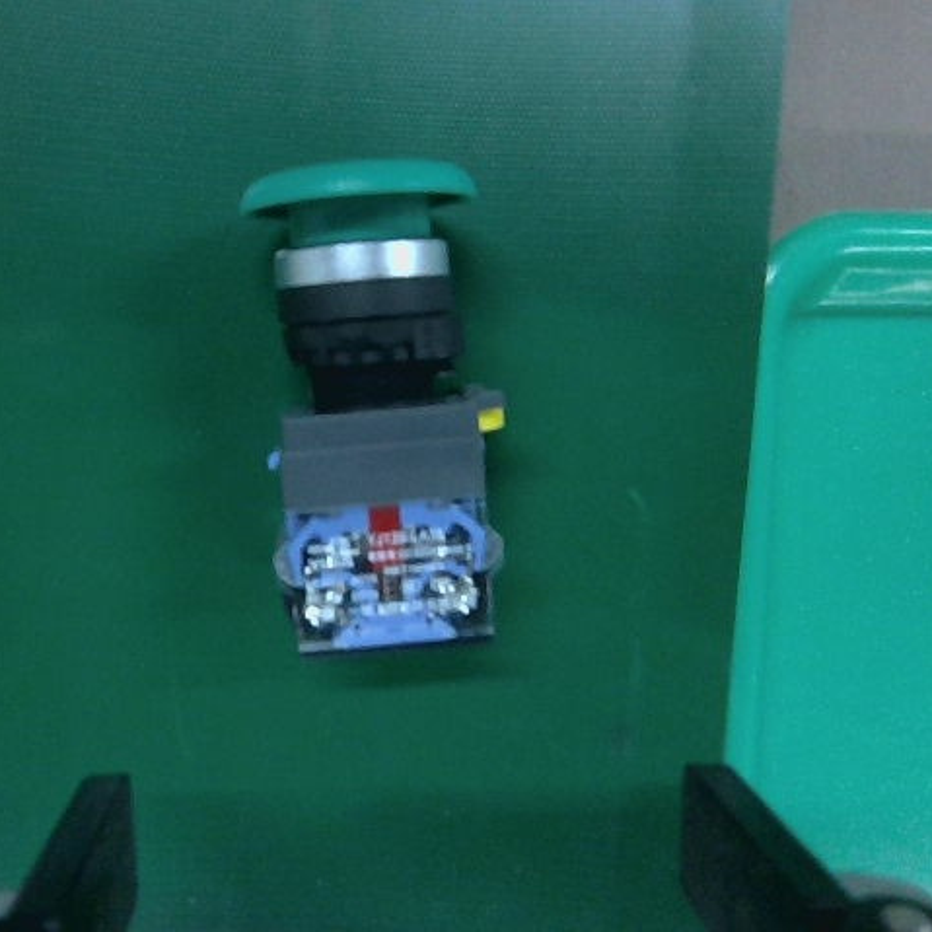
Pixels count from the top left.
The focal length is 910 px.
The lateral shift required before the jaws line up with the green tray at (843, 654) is 12.7 centimetres to the right.
